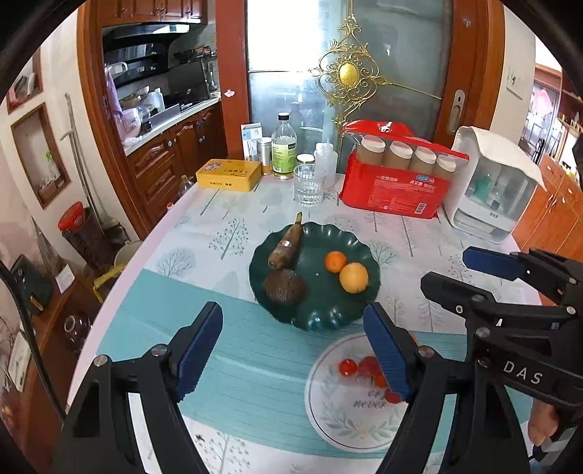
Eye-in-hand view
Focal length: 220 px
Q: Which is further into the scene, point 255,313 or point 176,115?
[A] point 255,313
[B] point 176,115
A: B
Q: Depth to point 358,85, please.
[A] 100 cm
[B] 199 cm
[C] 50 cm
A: C
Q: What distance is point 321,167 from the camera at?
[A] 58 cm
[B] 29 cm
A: A
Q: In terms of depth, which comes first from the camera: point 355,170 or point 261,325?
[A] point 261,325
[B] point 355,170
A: A
